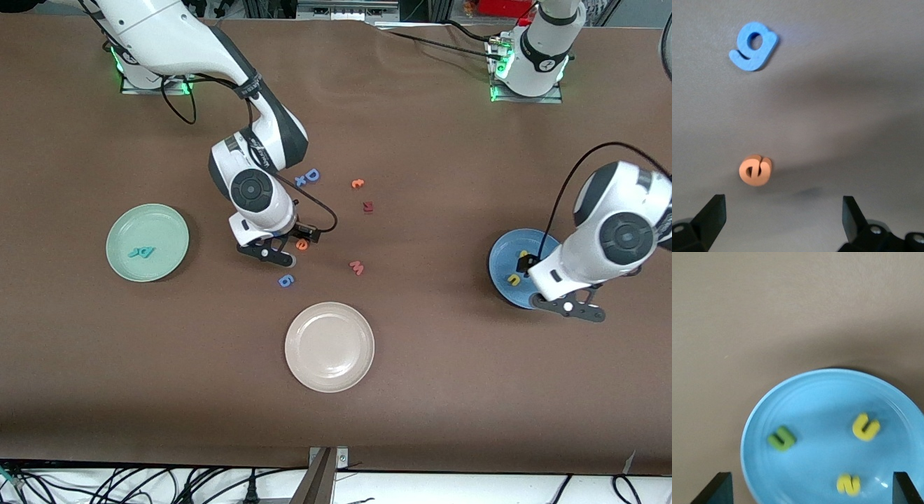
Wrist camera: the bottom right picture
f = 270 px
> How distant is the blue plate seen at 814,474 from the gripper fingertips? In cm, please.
About 13.9 cm.
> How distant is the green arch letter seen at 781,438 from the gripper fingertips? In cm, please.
About 13.2 cm.
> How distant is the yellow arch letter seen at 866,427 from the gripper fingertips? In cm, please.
About 12.0 cm.
